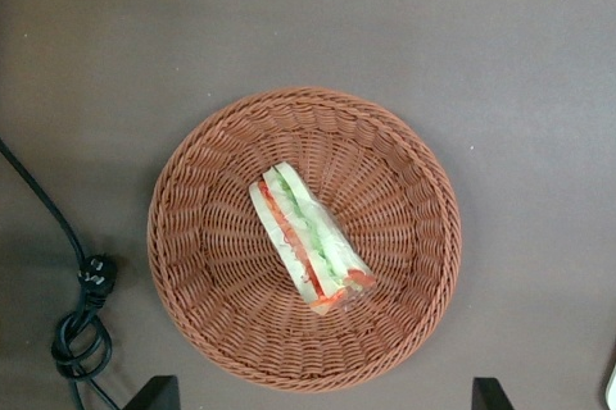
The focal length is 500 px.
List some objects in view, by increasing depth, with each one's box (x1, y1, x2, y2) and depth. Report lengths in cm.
1. wrapped sandwich: [249, 163, 376, 315]; 40.9 cm
2. brown wicker basket: [148, 88, 461, 392]; 51.2 cm

